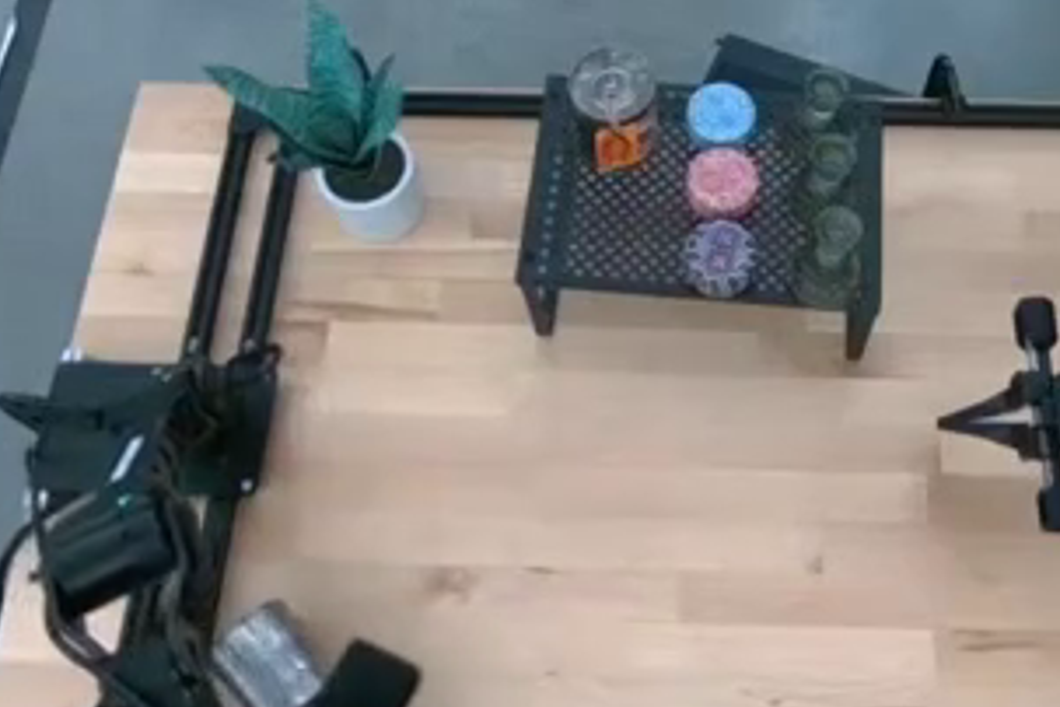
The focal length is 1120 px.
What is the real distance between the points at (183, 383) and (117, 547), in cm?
26.6
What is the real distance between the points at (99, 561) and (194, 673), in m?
0.09
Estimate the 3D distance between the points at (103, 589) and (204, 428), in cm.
25.3
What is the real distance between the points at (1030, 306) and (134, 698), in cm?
68.7
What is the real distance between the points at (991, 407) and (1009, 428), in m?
0.02
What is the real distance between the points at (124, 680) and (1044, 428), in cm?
67.4
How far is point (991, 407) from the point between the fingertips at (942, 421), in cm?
4.2
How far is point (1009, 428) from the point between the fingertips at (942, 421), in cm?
5.4
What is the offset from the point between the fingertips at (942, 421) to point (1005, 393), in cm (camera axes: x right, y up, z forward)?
4.6, 2.5, -2.1
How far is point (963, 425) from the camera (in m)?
0.91
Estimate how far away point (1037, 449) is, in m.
0.89
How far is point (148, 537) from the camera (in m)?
0.67
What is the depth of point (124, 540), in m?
0.67
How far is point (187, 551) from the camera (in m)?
0.69
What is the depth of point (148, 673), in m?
0.64
